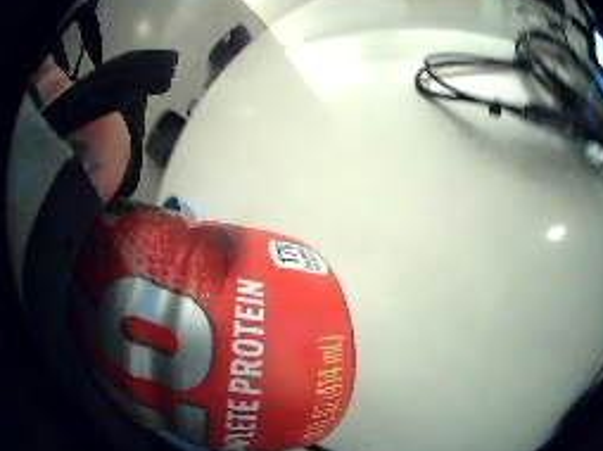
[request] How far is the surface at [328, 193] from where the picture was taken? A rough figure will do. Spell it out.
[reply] One hundred twenty-two millimetres.
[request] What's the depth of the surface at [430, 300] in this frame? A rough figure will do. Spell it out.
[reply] Seventy-six millimetres.
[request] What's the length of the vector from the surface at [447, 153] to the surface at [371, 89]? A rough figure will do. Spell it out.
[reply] Ninety millimetres.
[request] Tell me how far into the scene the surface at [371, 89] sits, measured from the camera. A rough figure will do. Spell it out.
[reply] One hundred twenty millimetres.
